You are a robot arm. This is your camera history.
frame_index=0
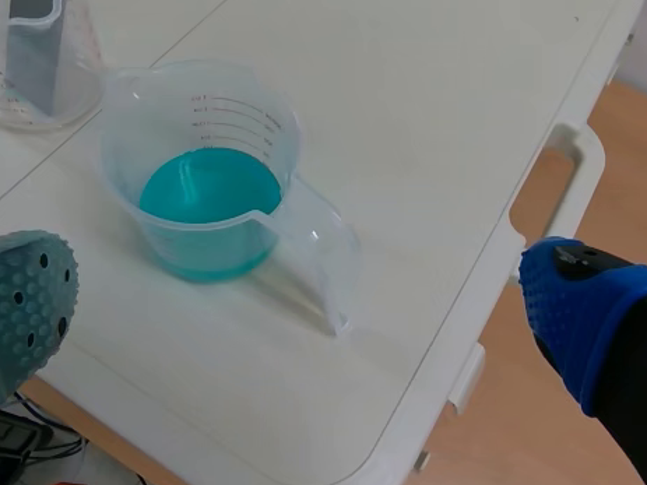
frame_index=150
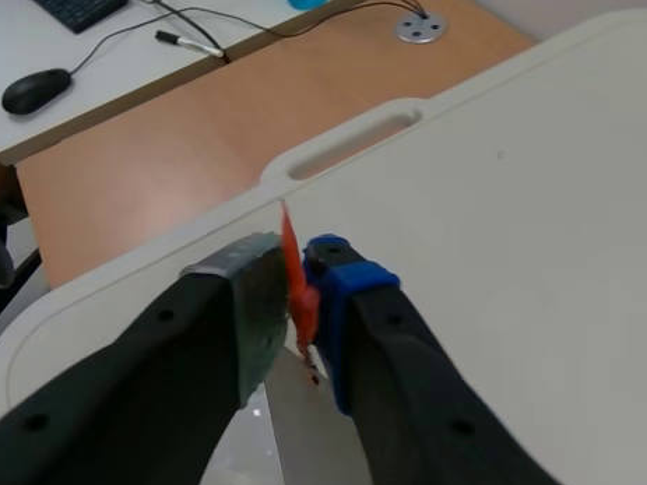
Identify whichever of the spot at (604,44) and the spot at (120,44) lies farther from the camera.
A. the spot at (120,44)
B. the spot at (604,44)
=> A
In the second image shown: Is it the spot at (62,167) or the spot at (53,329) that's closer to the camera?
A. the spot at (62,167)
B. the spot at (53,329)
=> B
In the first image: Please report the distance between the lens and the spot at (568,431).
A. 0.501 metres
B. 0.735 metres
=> A
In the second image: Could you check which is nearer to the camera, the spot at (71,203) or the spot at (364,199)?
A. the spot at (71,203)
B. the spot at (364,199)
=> B
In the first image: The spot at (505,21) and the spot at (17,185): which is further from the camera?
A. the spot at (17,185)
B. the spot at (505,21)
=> B
